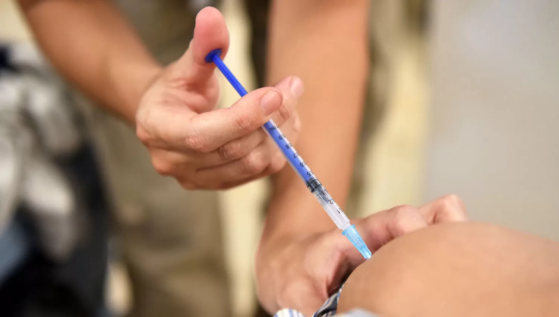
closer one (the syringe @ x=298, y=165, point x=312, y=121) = syringe @ x=298, y=165
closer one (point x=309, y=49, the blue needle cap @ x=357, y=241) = blue needle cap @ x=357, y=241
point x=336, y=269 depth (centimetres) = 25.7
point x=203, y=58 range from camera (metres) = 0.248
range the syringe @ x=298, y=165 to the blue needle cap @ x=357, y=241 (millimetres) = 46
